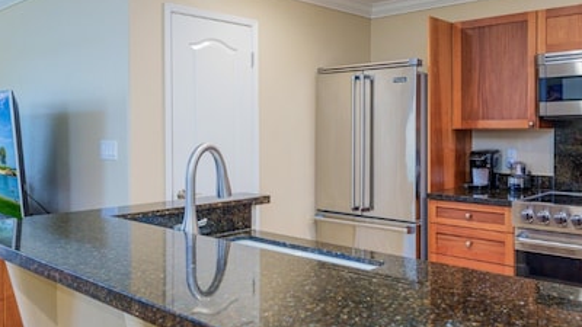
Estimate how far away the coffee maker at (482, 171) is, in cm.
395.9
